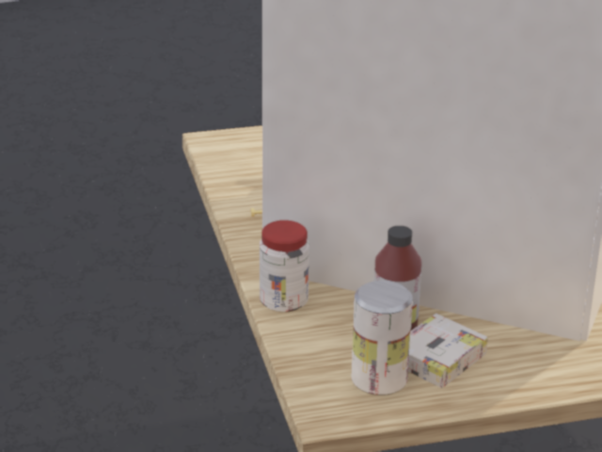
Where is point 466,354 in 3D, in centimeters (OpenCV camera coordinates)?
(19.6, 15.2, 169.2)

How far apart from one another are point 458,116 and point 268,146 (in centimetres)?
25.7

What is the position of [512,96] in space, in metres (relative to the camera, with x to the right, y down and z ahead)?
(0.242, -0.149, 1.639)

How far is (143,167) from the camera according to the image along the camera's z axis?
3.606 meters

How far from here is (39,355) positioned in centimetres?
290.4

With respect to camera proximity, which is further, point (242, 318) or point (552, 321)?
point (242, 318)

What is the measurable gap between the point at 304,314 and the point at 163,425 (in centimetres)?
98.5

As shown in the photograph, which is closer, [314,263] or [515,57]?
[515,57]

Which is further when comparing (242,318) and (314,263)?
(242,318)

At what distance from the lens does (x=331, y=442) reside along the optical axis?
1.596m

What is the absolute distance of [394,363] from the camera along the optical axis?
5.373ft

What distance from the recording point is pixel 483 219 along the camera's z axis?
1731mm

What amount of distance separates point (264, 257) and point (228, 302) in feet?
4.323

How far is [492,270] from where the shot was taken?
1.761 metres

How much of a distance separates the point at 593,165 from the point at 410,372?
32.4 centimetres

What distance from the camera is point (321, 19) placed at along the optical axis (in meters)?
1.683

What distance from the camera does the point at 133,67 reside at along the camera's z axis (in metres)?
4.129
